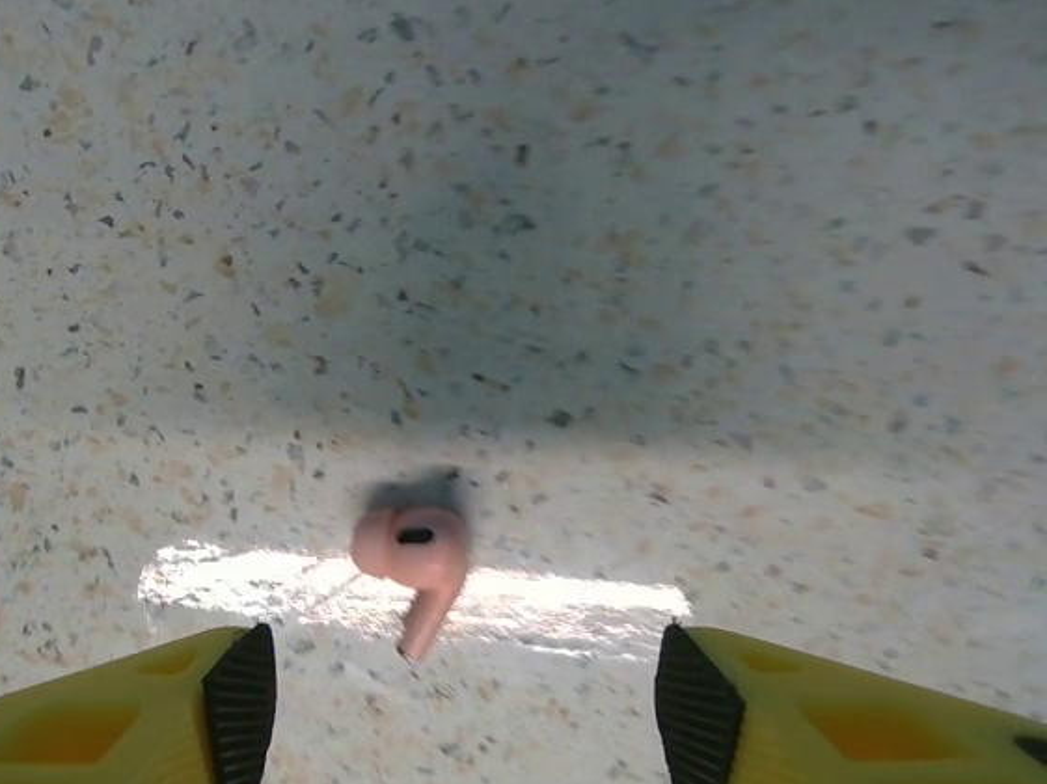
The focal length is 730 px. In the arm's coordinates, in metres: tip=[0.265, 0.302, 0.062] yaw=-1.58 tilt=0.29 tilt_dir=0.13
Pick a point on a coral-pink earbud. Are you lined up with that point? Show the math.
Coral-pink earbud: pixel (414, 554)
Going straight down, the gripper lands at: (472, 544)
Gap right in the picture ≈ -0.010 m
Gap up in the picture ≈ 0.000 m
Picture right, in the arm's axes = (cos(yaw), sin(yaw)) = (cos(-1.58), sin(-1.58)) = (-0.009, -1.000)
Picture up, in the arm's axes = (-sin(yaw), cos(yaw)) = (1.000, -0.009)
Move = gap right × picture right + gap up × picture up = -0.010 × (-0.009, -1.000) + 0.000 × (1.000, -0.009) = (0.000, 0.010) m
New position = tip + move = (0.265, 0.302) + (0.000, 0.010) = (0.265, 0.312) m
Length of the move = √(0.000² + 0.010²) = 0.010 m
Lined up (within 0.02 m)? 0.010 < 0.02, so yes
